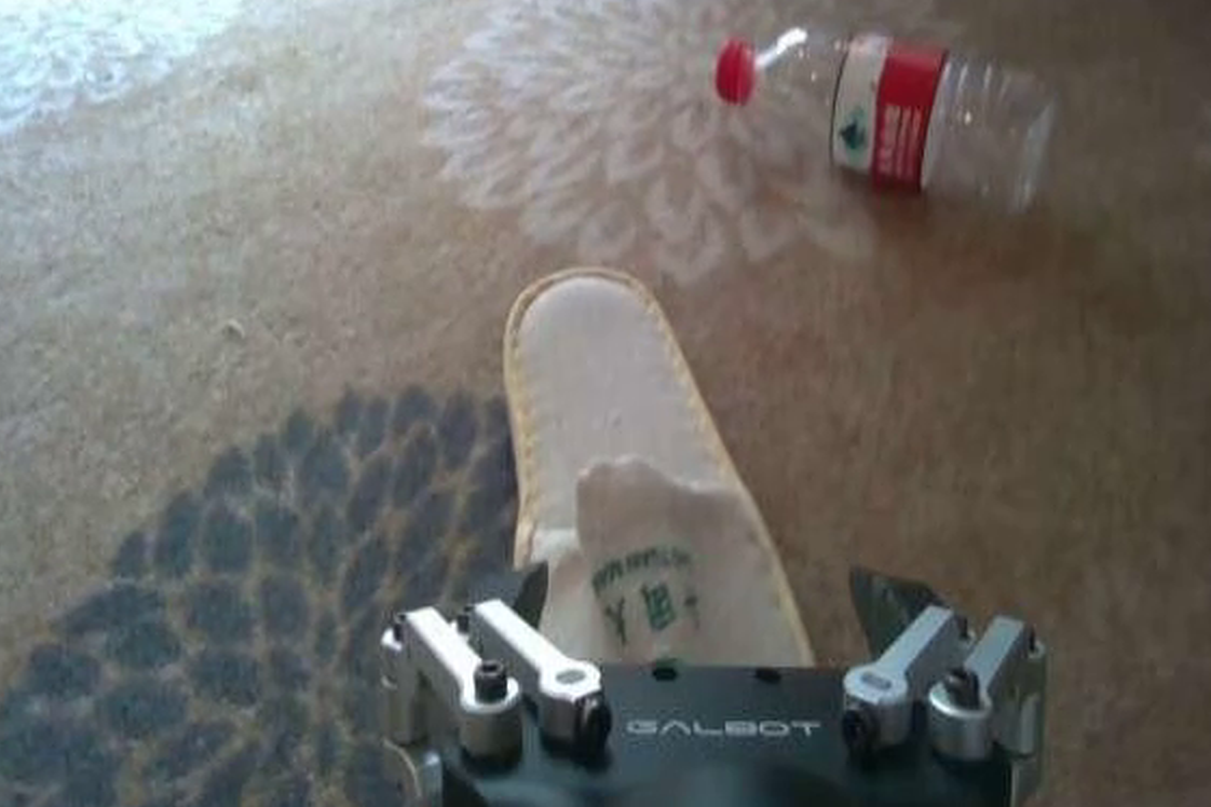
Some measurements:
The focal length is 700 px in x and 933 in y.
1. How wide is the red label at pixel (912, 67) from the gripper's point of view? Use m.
approx. 0.030 m
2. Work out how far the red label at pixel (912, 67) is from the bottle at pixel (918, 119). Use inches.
approx. 1.0 in
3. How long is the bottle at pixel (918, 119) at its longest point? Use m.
approx. 0.216 m
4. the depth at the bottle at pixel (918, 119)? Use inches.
approx. 16.7 in
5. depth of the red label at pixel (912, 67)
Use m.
approx. 0.428 m
